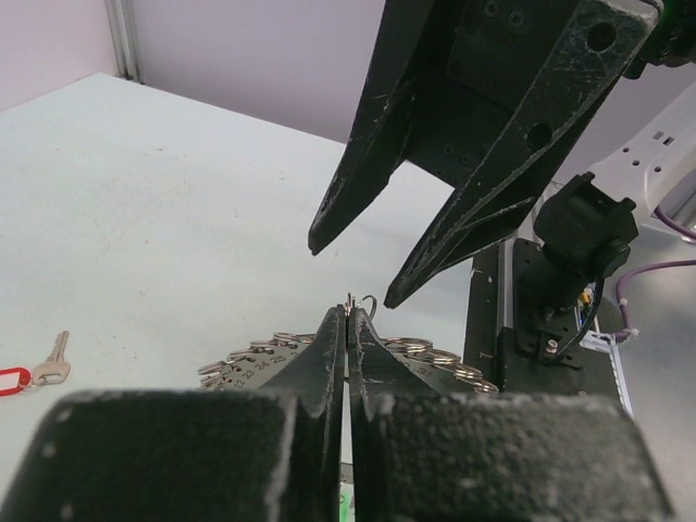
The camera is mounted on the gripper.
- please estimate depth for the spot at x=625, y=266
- 0.594m
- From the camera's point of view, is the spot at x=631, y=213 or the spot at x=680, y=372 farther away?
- the spot at x=680, y=372
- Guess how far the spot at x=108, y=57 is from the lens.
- 0.757m
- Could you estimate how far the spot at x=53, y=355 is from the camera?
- 0.355m
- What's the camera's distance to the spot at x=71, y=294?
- 0.403m
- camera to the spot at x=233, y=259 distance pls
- 0.473m
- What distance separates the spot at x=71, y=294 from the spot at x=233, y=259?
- 0.157m
